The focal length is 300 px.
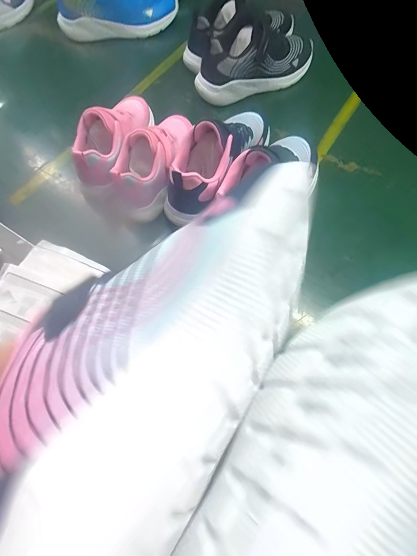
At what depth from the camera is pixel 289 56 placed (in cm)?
51.6

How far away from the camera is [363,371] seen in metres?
0.130

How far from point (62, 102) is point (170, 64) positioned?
14.05 inches

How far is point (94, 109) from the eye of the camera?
40.1 centimetres

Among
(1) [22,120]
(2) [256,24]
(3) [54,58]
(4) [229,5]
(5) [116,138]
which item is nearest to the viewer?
(5) [116,138]

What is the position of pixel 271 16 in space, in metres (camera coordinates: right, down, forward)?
(0.118, -0.494, 0.558)

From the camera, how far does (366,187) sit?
0.464 meters

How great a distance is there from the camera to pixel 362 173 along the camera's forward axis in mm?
468

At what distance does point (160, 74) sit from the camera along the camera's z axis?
0.569m

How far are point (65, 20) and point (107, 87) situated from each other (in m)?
0.175

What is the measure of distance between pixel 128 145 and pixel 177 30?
0.467 meters

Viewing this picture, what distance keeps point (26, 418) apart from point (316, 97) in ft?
3.025

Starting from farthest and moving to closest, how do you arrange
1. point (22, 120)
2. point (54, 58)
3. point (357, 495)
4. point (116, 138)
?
point (22, 120)
point (54, 58)
point (116, 138)
point (357, 495)

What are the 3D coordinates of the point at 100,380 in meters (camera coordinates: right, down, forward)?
(-0.042, 0.040, 0.114)

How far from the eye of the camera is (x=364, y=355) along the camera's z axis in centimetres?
13.5

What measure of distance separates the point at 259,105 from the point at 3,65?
585 millimetres

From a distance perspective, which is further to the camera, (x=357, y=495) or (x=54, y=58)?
(x=54, y=58)

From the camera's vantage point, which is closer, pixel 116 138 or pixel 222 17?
pixel 116 138

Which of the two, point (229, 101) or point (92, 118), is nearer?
point (92, 118)

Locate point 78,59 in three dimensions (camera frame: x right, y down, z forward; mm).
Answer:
(-288, -483, 655)

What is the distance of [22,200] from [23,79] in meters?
0.458

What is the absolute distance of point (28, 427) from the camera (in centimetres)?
10.8

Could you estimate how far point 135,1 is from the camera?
0.584 meters
